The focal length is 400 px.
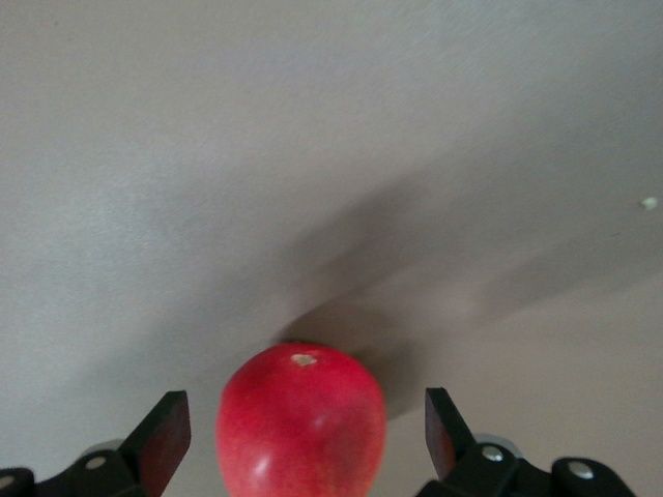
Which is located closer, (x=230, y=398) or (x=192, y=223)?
(x=230, y=398)

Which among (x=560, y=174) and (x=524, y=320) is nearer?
(x=560, y=174)

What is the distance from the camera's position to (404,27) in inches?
6.24

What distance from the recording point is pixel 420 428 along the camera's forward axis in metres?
0.224

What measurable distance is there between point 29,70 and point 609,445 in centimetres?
34.4

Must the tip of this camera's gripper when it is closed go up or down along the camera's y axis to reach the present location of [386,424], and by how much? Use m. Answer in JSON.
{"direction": "down", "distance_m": 0.038}

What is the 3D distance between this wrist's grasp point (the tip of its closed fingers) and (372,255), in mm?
70

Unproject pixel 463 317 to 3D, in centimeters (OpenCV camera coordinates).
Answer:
(6.4, 3.3, 19.9)

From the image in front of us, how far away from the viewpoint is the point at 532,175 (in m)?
0.174

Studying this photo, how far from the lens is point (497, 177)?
0.175 m

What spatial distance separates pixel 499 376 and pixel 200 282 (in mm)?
163

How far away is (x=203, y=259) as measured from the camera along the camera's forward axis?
19.7cm

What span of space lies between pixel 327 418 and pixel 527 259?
116 mm

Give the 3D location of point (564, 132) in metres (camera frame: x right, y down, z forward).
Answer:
(0.097, -0.050, 0.168)

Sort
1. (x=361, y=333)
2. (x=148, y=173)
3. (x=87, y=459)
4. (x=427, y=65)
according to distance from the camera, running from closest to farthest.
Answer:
(x=87, y=459)
(x=427, y=65)
(x=148, y=173)
(x=361, y=333)

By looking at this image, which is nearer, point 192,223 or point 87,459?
point 87,459

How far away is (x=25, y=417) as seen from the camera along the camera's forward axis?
0.237m

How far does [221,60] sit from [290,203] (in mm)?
67

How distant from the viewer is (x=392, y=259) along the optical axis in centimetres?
19.1

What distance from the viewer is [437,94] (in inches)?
6.54

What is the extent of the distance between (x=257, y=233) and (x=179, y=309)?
6.0 centimetres

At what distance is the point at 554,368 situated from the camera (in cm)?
20.6

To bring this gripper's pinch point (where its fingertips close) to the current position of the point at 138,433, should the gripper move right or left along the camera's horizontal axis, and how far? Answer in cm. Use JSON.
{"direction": "left", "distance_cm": 4.7}

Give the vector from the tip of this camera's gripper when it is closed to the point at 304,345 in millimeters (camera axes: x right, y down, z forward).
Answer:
(-3, -15, 23)

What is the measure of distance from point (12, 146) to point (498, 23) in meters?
0.219

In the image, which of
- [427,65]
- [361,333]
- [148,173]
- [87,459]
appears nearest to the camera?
[87,459]

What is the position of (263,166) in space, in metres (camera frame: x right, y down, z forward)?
(-0.032, -0.038, 0.180)
